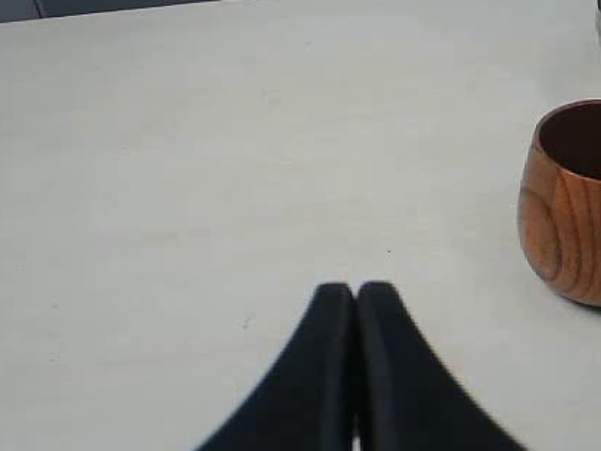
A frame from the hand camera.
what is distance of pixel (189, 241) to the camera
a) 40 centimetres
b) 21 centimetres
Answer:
a
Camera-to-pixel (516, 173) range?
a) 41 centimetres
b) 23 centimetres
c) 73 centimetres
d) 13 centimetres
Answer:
a
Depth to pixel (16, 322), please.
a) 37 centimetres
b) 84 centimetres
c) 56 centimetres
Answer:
a
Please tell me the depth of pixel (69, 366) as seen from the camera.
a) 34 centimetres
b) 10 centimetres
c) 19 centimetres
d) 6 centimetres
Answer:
a
